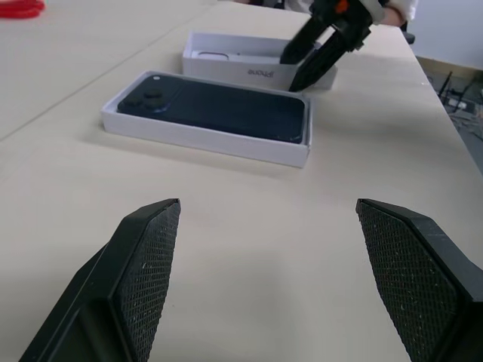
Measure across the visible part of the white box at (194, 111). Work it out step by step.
Actual size: about 17.1 cm
Edge pixels: (113, 97), (311, 133)
Size in the image = sqrt((311 - 113)^2 + (133 - 97)^2) = 201 px
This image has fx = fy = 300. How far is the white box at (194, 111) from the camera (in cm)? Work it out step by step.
Depth = focal length * actual size / size in the image = 300 * 17.1 / 201 = 25.5 cm
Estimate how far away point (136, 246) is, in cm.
6.7
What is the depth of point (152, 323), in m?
0.074
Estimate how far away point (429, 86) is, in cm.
41.4
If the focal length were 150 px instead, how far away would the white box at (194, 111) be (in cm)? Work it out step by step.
Depth = focal length * actual size / size in the image = 150 * 17.1 / 201 = 12.8 cm
